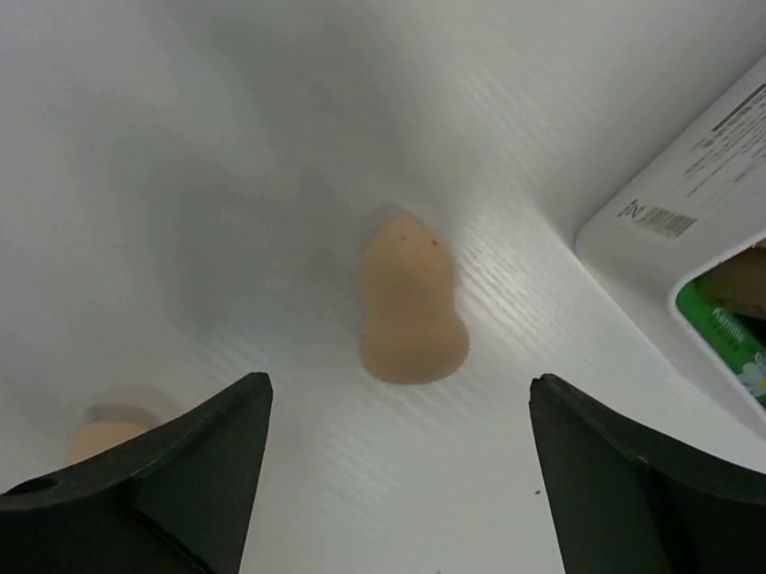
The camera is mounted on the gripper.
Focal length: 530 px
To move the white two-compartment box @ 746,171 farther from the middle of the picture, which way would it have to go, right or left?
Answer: Right.
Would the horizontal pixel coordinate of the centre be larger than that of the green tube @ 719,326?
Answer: No.
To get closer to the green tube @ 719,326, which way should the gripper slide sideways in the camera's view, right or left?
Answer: Right.
